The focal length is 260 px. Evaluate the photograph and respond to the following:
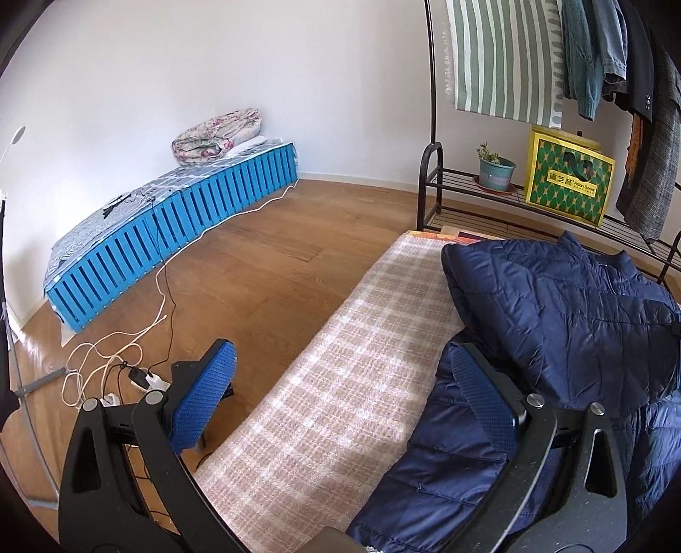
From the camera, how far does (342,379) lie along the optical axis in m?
0.306

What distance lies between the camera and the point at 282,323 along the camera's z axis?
80.0 centimetres

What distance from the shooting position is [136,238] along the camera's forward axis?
1.048 meters

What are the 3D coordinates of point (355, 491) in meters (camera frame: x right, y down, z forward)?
(0.015, 0.217, 0.188)

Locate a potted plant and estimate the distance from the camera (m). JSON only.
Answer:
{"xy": [494, 170], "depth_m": 0.806}

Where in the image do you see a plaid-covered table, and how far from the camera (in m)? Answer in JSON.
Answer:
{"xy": [341, 383], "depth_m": 0.302}

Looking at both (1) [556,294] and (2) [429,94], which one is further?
(2) [429,94]

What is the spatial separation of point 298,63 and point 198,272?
1463mm

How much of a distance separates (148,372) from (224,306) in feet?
1.246

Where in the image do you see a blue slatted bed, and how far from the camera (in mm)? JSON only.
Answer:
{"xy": [179, 221], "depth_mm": 1249}

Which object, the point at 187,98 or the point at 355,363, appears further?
the point at 187,98

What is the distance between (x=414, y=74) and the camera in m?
1.060

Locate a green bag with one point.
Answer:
(568, 183)

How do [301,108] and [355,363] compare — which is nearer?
[355,363]

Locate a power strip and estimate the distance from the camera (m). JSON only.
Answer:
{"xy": [141, 379], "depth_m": 0.553}

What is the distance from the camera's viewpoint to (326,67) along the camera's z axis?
1.277 m

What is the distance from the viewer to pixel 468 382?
0.308ft

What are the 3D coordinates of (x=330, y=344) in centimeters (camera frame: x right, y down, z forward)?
(-1.3, 10.4, 35.6)

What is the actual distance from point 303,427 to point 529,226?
4.269 ft

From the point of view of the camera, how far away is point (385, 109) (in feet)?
4.188

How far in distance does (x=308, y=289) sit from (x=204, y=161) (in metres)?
1.478

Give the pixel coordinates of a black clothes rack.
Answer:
[430, 179]

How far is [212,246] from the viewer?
49.65 inches
